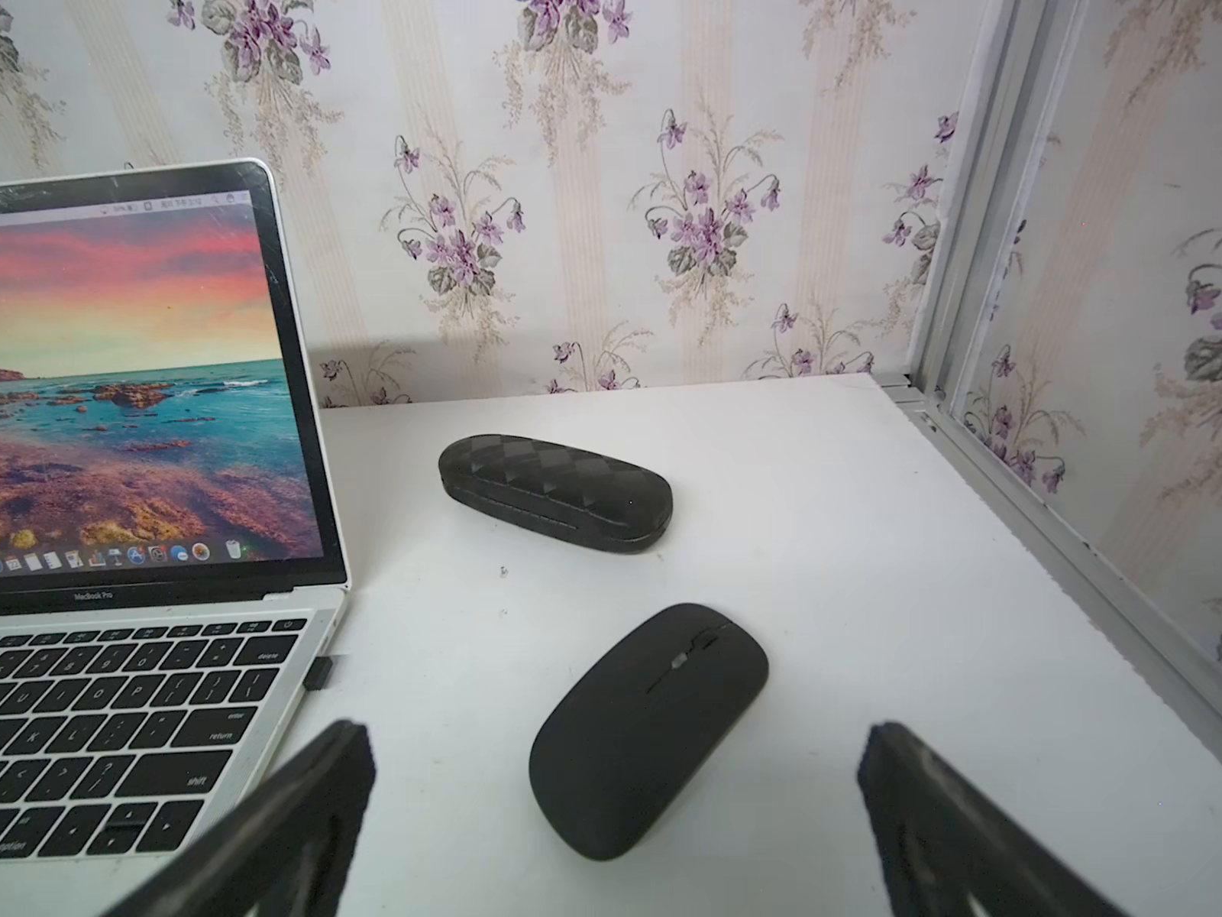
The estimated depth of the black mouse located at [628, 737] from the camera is 19.6 cm.
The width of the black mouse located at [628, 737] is 5.5 cm.
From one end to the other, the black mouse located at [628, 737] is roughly 10.6 cm.
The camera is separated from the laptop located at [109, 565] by 29.1 cm.
